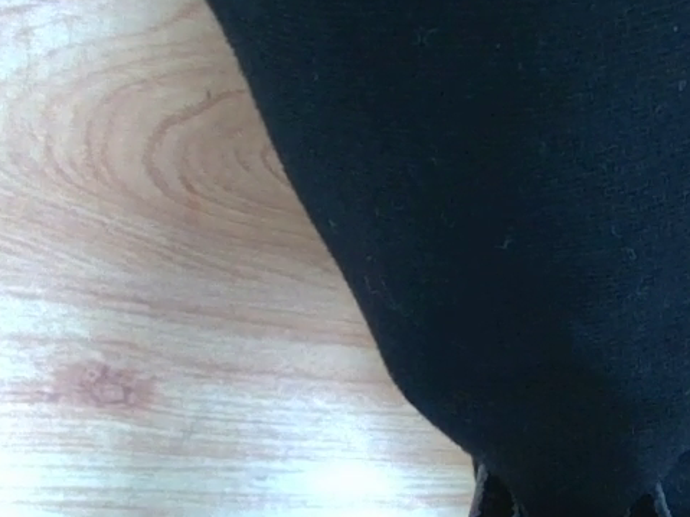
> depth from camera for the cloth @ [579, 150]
3.6 inches
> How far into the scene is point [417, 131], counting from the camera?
3.7 inches
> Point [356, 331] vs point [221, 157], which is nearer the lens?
point [221, 157]
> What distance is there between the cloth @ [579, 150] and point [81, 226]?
3.6 inches
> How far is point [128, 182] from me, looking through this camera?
6.0 inches
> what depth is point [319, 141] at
4.0 inches
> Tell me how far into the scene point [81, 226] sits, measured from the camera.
6.2 inches
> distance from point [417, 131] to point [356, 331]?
3.3 inches
